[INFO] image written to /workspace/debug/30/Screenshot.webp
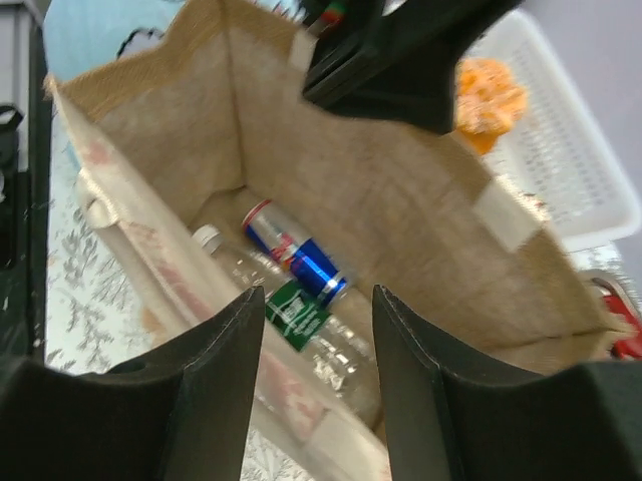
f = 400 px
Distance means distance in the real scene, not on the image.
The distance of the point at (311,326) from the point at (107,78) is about 29.1 centimetres.
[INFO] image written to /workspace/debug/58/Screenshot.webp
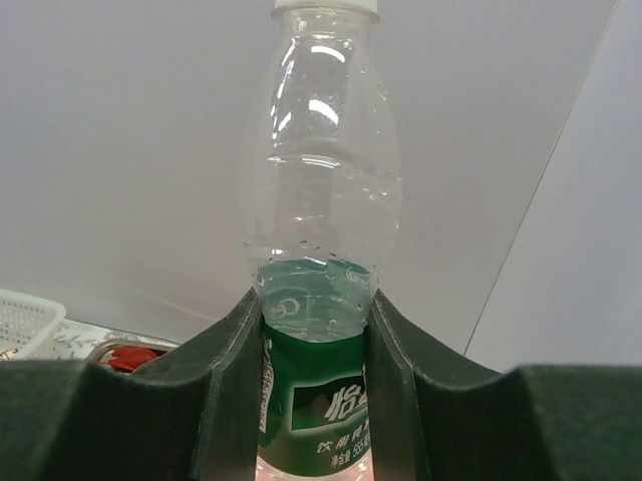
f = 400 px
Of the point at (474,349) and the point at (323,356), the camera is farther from the point at (474,349).
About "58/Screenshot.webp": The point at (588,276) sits 35.6 centimetres from the camera.
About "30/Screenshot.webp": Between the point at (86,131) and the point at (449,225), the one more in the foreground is the point at (86,131).
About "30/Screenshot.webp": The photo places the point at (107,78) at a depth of 23.3 centimetres.
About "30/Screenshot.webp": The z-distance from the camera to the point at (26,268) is 42.8 centimetres.
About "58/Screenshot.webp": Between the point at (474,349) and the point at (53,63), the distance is 74.3 centimetres.
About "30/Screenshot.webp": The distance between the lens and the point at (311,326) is 42.3 centimetres.
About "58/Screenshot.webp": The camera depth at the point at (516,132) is 47.9 centimetres.
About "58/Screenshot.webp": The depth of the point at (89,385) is 3.6 centimetres.
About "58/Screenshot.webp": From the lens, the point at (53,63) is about 53.3 centimetres away.
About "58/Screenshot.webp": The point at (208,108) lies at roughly 53.1 centimetres from the camera.
